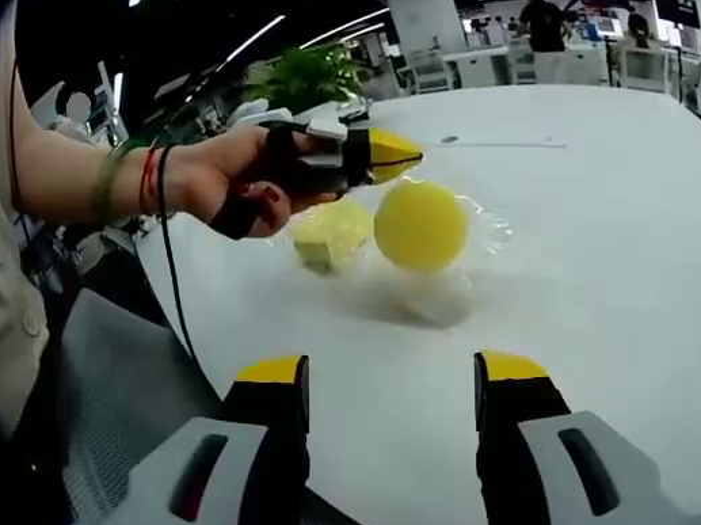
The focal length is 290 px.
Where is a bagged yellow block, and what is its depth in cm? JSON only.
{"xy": [332, 229], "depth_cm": 34.2}
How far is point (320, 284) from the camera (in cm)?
33.2
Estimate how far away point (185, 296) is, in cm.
39.9
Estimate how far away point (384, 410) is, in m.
0.187
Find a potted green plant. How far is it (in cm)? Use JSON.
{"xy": [309, 79], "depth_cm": 71.5}
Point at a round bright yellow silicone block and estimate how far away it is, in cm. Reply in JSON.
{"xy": [421, 221], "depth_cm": 22.6}
